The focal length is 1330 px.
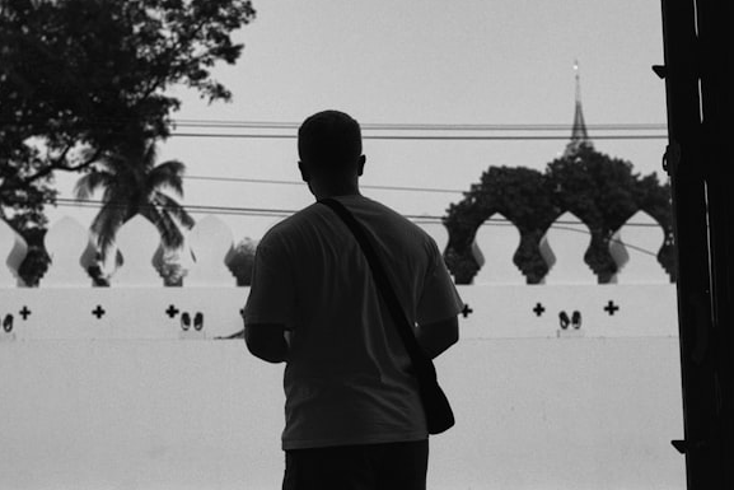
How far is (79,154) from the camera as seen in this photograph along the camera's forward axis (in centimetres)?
1811

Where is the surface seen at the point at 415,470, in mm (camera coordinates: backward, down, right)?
(-2972, 504, 108)

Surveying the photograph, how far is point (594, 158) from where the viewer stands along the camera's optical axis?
44.9m

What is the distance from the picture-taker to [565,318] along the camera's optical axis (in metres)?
12.8

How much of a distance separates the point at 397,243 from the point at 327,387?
41 centimetres

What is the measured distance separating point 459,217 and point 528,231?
86.0 inches

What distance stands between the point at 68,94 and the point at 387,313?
1480 centimetres

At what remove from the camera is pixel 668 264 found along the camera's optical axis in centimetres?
2379

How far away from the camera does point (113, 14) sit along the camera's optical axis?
1757 cm

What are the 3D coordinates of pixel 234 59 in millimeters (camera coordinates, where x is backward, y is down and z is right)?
(-18421, -2561, -1827)

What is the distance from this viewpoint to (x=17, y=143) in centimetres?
1746

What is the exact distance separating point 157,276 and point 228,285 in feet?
2.27

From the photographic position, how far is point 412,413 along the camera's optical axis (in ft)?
9.81

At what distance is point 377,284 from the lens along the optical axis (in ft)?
10.0

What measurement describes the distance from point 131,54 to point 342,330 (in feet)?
50.2

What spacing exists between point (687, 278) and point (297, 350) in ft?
2.86

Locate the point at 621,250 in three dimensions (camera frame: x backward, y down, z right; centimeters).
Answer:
(-1346, 5, 256)

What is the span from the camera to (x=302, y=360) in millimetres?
2988
